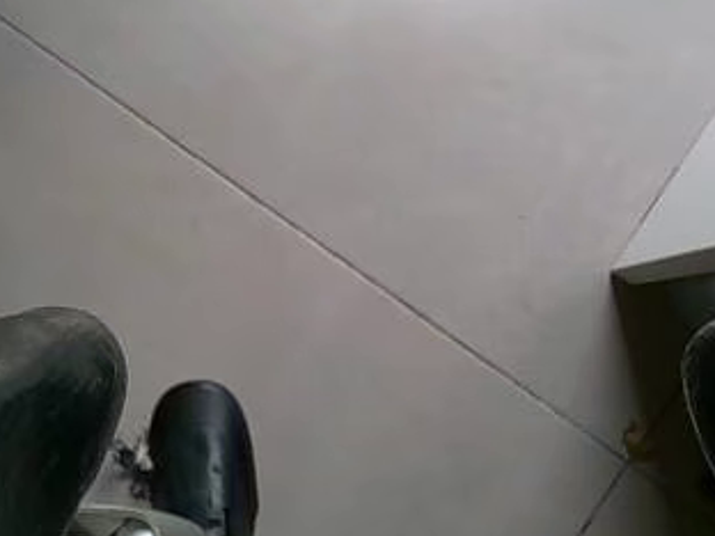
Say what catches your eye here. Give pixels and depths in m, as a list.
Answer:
- bare tiled floor (287, 14): 0.690 m

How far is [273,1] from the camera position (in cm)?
69.0

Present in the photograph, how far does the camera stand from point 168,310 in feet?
2.19

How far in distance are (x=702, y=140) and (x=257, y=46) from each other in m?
0.33

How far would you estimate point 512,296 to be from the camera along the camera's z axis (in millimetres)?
680

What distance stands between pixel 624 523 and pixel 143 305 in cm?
37.8

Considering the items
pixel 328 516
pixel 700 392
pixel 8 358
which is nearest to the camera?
pixel 8 358

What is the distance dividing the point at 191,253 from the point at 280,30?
17.8 centimetres

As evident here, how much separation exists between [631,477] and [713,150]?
0.780 ft

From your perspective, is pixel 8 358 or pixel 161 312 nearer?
pixel 8 358

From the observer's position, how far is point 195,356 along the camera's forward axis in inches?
26.24

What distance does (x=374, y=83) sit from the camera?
689 mm

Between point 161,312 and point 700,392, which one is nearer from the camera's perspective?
point 700,392

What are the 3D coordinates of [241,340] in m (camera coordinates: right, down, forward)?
(-0.084, 0.052, 0.669)

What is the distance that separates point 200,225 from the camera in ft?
2.21

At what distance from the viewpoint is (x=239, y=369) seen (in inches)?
26.26

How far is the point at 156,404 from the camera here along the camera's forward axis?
660mm

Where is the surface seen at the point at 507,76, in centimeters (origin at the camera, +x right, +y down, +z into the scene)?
(11.1, -14.2, 69.3)
